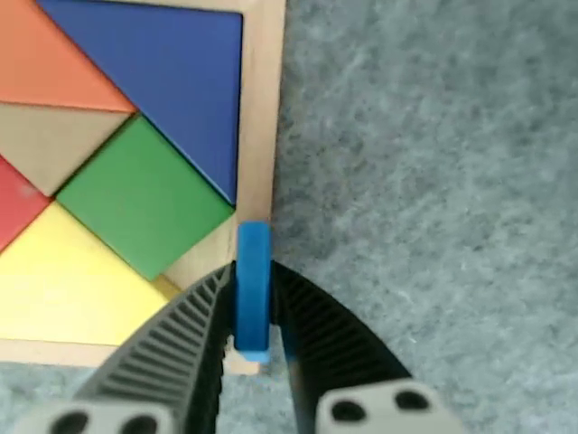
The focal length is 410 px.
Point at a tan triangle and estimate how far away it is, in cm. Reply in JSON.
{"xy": [44, 145], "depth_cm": 10.5}
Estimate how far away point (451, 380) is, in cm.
15.2
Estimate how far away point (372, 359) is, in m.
0.088
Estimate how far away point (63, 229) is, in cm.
11.7
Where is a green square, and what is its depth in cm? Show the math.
Pixel: (144, 204)
Endpoints: (95, 155), (189, 249)
Span in pixels = √((189 - 95)² + (249 - 155)²) = 133 px
Physical span ≈ 3.5 cm
Distance = focal length × physical span / span in pixels = 410 × 3.5 / 133 = 10.8 cm
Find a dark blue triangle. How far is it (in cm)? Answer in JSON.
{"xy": [172, 81], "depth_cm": 9.9}
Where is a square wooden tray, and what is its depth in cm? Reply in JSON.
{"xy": [260, 135], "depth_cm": 10.6}
